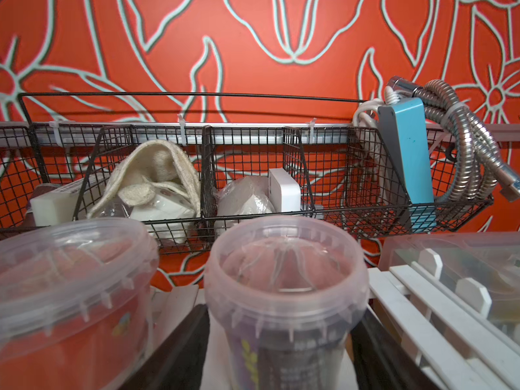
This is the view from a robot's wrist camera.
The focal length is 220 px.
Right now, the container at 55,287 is 3.2 inches from the gripper tips.
